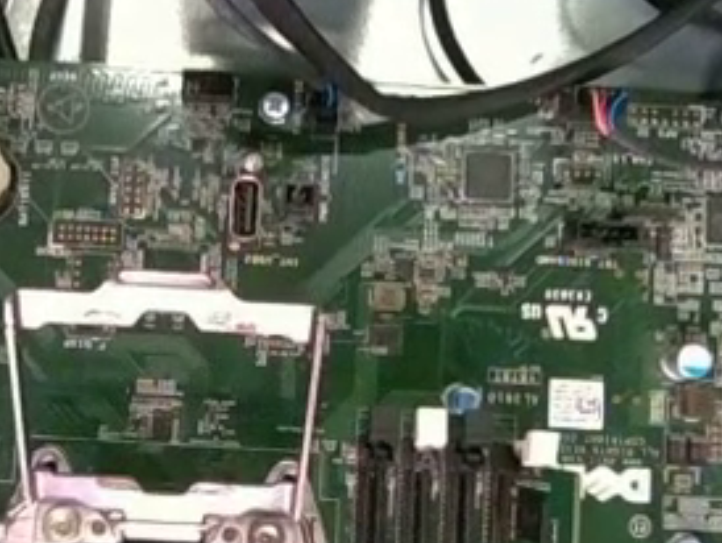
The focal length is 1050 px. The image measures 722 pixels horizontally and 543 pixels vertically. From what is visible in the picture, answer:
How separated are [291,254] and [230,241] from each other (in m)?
0.01

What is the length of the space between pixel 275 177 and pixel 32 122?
0.06 metres

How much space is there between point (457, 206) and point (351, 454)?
0.06 m

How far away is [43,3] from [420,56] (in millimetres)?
97

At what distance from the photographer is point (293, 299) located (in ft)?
0.82

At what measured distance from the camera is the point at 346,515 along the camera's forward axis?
24.0 cm

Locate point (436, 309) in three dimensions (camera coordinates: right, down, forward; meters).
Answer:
(0.017, 0.009, 0.251)

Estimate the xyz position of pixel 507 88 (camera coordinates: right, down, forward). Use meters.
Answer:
(0.033, -0.042, 0.250)

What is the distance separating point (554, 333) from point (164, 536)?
102 mm

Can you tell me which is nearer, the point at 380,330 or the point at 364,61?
the point at 380,330

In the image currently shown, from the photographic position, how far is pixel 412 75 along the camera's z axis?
27.1cm

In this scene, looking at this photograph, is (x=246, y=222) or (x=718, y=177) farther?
(x=718, y=177)

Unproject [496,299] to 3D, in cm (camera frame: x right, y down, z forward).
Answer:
(3.1, 0.7, 25.3)

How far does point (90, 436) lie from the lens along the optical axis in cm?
23.5

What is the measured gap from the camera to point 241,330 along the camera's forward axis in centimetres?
23.8

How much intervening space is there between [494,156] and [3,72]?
11.9 cm

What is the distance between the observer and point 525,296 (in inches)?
10.02

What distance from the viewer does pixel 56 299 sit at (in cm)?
23.5

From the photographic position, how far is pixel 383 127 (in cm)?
25.5

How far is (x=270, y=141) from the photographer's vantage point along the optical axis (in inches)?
9.82

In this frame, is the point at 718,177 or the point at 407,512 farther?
the point at 718,177
